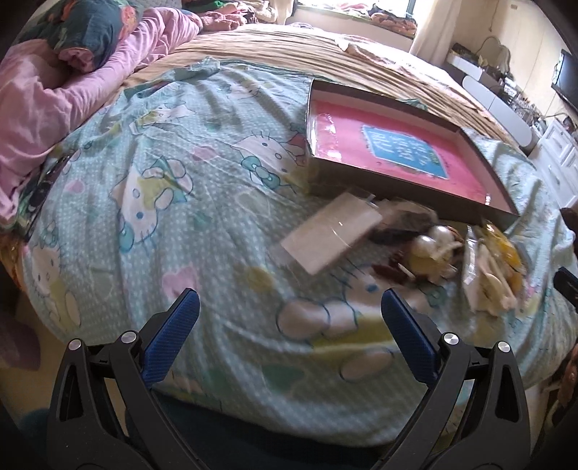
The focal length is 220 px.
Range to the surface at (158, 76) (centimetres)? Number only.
34.9
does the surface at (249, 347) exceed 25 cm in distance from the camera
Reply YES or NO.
NO
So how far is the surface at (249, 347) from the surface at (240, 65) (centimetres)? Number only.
55.2
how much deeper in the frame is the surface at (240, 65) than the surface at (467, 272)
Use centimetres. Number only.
27.9
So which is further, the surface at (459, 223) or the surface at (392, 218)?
surface at (459, 223)
